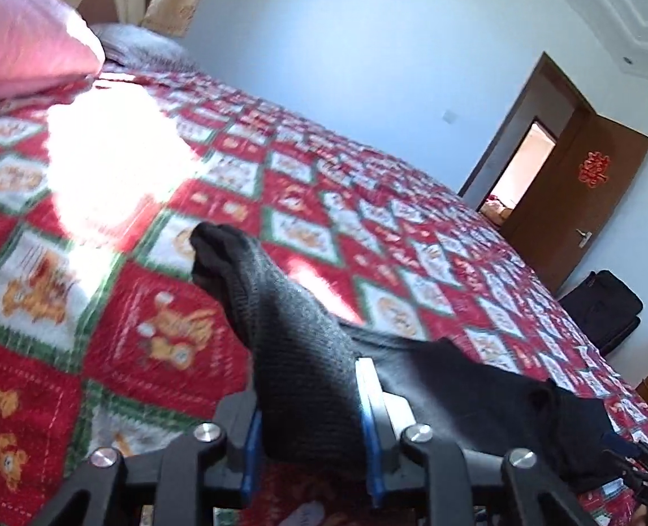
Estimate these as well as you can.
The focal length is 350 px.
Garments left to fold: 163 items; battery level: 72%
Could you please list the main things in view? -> A bed with a patterned red cover, pillows, dark fabric items, a gripper, an open door and a black bag.
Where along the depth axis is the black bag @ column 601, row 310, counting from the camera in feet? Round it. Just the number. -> 6
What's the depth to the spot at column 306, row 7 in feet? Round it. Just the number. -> 6
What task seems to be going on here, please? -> Handling dark clothing on a bed
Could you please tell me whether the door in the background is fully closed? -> No, it is open.
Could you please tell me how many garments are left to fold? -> 163 items
